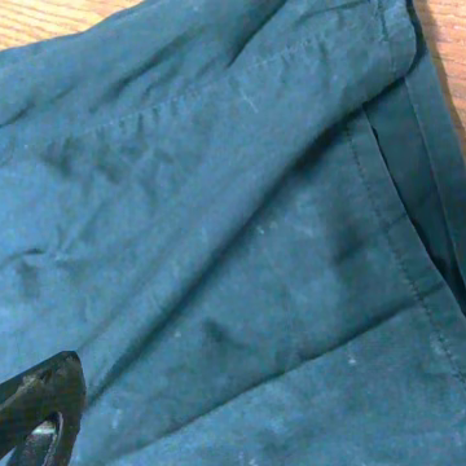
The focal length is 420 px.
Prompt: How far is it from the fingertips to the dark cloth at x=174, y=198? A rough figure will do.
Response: It measures 15 centimetres.

